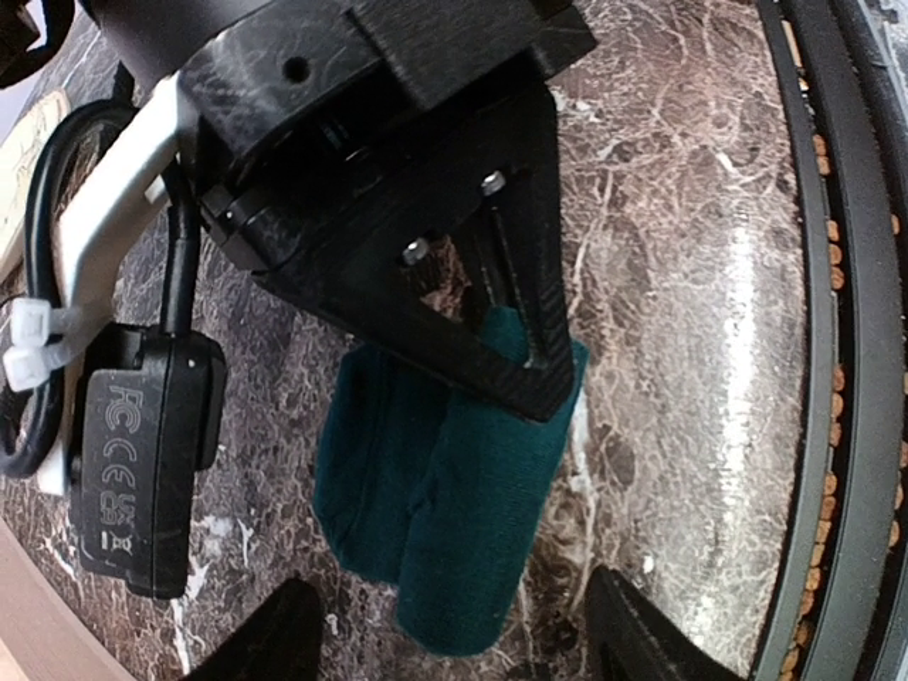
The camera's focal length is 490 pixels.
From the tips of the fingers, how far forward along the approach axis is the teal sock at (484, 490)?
It's 0.028 meters.
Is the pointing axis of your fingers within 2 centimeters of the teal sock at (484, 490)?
yes
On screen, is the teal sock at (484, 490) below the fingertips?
No.
